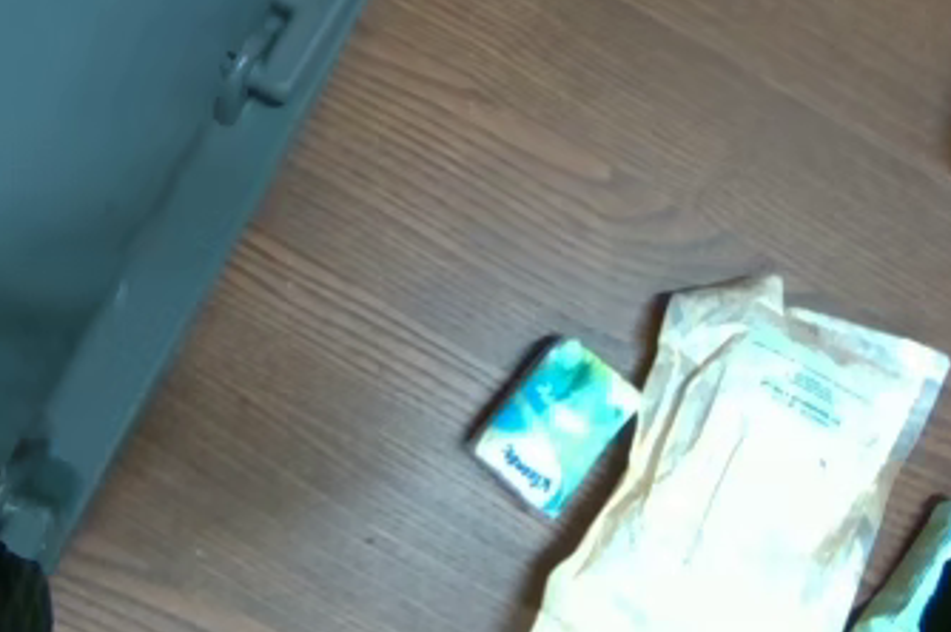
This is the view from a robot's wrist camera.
Does the beige pouch need to move down or up in the image so that it reaches the small teal packet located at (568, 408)?
up
As seen in the frame, on which horizontal side of the beige pouch are the fingertips?
left
Which way — right or left — should the gripper move to line up with the small teal packet?
right
